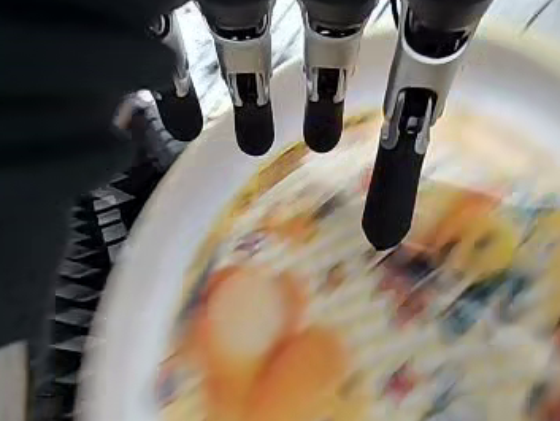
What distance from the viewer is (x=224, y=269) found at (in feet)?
0.660

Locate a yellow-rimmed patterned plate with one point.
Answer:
(419, 353)

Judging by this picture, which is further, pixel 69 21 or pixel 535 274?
pixel 535 274

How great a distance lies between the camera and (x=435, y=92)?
117 millimetres

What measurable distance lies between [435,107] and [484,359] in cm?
10.9

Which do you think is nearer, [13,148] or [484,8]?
[13,148]

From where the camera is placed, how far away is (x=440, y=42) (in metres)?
0.101

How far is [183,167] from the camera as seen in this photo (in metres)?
0.203

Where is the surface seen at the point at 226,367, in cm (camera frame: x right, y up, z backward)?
(-2.0, -5.8, -18.3)

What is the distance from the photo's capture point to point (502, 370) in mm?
181

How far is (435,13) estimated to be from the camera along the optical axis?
9.0 cm

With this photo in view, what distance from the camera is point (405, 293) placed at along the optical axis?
0.641 ft

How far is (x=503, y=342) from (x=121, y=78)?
17.4 centimetres

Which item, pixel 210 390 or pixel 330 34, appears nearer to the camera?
pixel 330 34

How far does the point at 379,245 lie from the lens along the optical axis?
13.2 centimetres

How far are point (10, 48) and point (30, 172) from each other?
0.039 ft

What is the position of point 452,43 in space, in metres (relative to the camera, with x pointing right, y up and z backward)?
(0.035, 0.034, -0.102)

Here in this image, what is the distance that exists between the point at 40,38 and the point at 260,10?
0.071 meters
